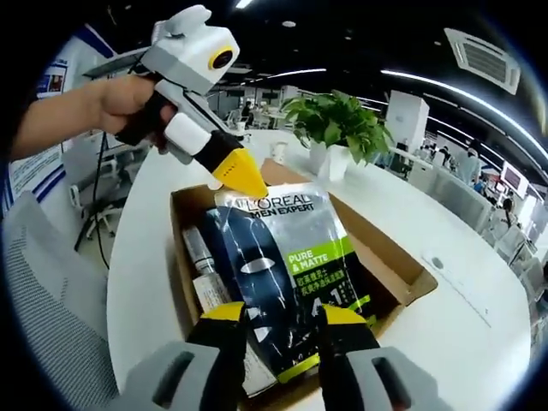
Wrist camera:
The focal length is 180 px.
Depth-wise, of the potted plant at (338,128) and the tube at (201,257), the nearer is the tube.
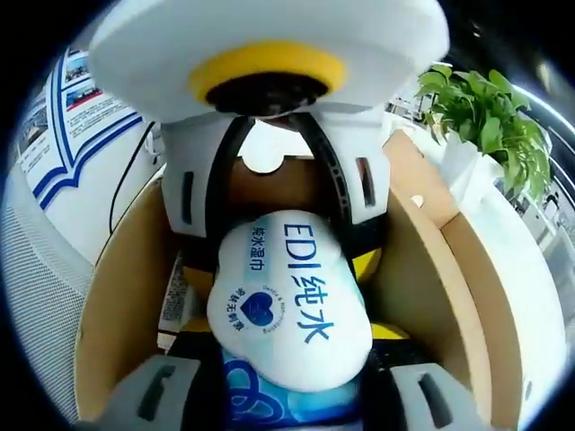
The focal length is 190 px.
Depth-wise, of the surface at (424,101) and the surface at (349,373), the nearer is the surface at (349,373).
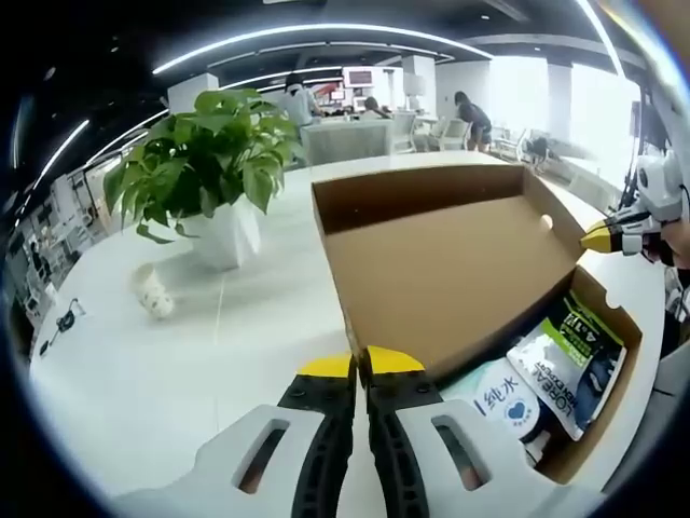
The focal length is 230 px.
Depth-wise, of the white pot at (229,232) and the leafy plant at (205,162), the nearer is the leafy plant.
